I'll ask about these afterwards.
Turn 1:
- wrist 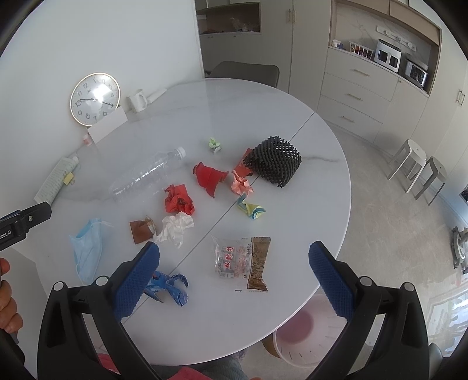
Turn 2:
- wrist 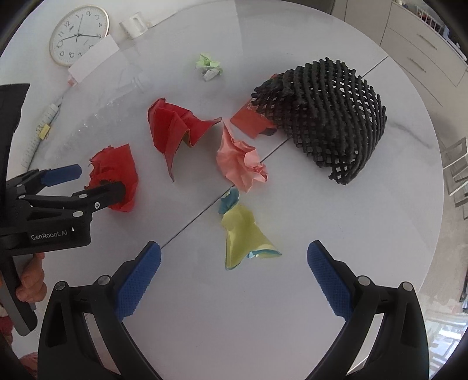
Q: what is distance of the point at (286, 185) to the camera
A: 158 mm
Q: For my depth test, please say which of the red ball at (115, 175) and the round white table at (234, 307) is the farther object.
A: the red ball
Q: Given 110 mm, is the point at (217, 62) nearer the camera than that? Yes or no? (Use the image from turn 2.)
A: no
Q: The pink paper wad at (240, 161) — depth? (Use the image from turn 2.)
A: 153 mm
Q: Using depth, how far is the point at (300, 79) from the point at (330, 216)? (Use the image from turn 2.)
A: 121 mm
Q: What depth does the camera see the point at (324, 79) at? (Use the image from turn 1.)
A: 1521 mm
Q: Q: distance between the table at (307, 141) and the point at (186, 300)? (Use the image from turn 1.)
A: 536 mm
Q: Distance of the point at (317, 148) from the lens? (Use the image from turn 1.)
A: 494 mm
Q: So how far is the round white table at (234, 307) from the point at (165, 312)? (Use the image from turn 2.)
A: 68 mm
